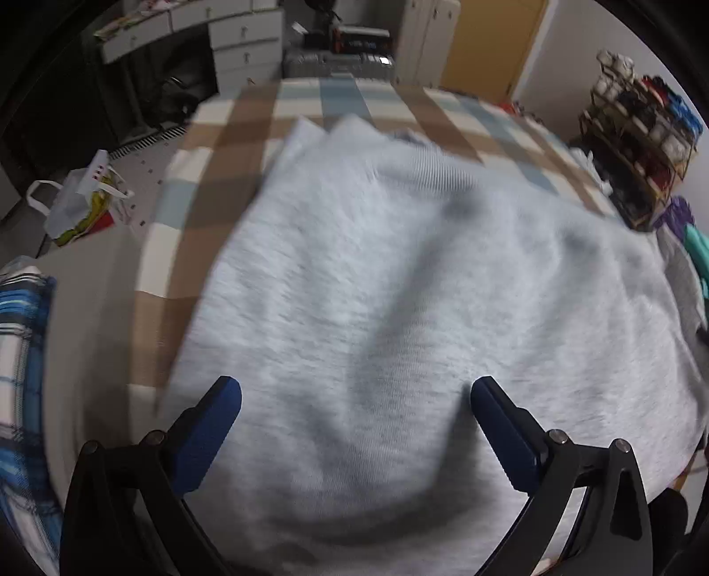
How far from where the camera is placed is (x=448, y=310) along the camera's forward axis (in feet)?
0.440

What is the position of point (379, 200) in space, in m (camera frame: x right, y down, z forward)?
(0.016, -0.068, 0.169)

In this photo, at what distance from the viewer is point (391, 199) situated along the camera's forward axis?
17.2 cm

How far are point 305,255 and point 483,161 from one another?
0.272 meters

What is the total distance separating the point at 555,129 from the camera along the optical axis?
3.860ft

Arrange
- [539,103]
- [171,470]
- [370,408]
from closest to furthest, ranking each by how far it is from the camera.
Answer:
[171,470] < [370,408] < [539,103]

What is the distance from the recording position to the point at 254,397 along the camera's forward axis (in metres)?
0.118

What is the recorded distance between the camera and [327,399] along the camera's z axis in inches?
4.71

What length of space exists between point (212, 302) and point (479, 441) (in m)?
0.151

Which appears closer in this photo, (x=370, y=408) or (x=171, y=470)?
(x=171, y=470)

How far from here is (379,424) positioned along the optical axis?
11.2 centimetres

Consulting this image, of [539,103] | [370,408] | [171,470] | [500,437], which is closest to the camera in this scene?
[171,470]

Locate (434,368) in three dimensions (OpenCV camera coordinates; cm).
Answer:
(3.6, 3.0, 12.1)

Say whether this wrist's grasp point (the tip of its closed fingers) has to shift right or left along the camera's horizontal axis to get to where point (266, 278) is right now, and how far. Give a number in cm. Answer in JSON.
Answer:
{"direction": "left", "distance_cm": 4.6}

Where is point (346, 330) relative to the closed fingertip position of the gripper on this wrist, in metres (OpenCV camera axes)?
(-0.004, -0.022, 0.006)

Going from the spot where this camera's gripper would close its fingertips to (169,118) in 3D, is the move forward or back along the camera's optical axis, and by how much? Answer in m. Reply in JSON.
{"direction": "forward", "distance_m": 0.804}

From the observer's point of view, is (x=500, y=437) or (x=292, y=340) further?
(x=292, y=340)

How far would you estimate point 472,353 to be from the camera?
5.08 inches

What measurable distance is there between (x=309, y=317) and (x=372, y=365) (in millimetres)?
39

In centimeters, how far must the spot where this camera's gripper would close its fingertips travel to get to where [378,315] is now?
3.3

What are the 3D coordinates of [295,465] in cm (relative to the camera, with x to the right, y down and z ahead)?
(-2.6, 7.2, 10.6)

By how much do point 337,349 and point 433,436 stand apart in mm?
62

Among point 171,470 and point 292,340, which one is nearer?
point 171,470

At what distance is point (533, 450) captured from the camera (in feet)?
0.202

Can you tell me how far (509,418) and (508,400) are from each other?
11mm

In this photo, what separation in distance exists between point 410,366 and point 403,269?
57mm

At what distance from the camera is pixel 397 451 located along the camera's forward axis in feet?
0.352
